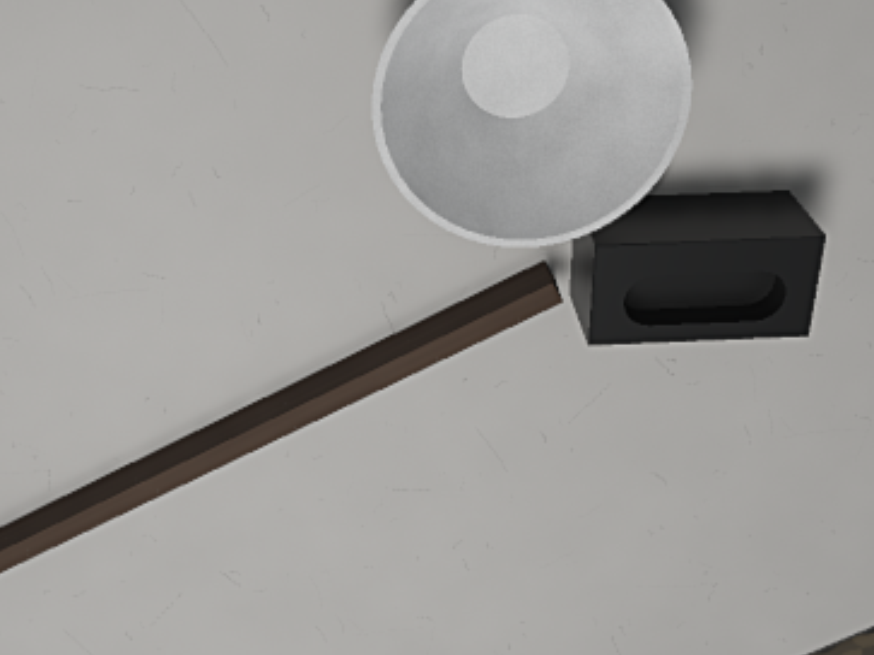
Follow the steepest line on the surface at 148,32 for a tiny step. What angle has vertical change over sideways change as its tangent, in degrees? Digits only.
0
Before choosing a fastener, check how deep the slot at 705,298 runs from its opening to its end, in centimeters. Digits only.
1.0
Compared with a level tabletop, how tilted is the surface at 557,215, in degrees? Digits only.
53
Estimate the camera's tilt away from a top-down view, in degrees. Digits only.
33
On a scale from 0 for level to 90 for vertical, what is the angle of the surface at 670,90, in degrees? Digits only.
52
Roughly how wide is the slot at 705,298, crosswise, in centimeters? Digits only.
1.8
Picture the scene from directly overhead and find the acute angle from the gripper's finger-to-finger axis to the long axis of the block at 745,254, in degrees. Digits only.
1
